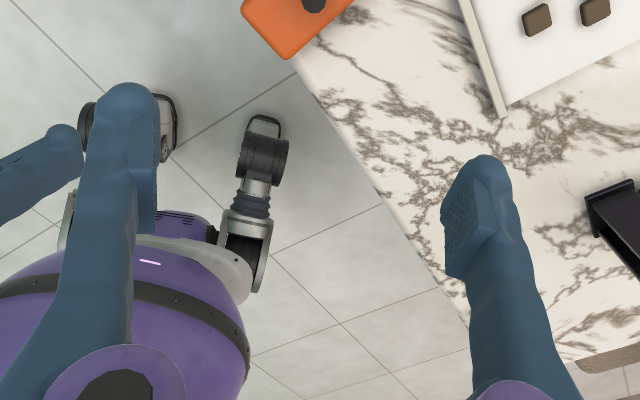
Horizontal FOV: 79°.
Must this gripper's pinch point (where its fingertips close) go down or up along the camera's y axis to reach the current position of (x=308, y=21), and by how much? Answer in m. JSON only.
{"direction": "up", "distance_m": 0.149}

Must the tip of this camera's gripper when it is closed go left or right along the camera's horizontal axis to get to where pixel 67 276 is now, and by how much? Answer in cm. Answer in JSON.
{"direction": "left", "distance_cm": 4.2}

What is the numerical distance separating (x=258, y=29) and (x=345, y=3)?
83 millimetres

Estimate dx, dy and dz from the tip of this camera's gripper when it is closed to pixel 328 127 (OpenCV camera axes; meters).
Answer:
(0.030, -0.224, 1.142)

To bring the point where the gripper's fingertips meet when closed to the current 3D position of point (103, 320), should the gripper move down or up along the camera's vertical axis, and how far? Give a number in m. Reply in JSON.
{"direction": "down", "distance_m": 0.035}

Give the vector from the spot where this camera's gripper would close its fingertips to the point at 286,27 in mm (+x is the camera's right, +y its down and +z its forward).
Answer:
(-29, -144, 223)

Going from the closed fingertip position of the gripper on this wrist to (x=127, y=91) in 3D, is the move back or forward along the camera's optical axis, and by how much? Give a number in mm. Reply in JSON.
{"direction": "back", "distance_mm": 27}

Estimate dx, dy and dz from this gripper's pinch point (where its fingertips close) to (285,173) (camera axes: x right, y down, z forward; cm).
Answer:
(-12.2, -8.0, 125.2)

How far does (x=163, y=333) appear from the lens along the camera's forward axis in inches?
20.05

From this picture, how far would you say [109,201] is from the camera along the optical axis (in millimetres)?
83

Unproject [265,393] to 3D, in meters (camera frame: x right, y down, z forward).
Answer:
(-0.340, 1.209, 2.413)

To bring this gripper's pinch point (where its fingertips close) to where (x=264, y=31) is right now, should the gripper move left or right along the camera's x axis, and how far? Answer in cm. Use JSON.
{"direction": "left", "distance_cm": 5.0}

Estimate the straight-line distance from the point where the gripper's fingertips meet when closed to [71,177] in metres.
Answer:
0.15

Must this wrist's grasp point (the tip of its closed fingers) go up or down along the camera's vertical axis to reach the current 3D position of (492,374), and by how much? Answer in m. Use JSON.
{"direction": "down", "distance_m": 0.052}

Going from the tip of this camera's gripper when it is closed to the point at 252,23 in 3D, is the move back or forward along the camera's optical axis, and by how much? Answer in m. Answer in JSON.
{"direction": "forward", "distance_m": 0.221}

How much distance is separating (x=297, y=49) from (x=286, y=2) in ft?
0.14

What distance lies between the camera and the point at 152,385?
54mm

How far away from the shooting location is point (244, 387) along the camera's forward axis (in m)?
2.36

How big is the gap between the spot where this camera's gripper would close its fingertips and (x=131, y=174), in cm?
6.2
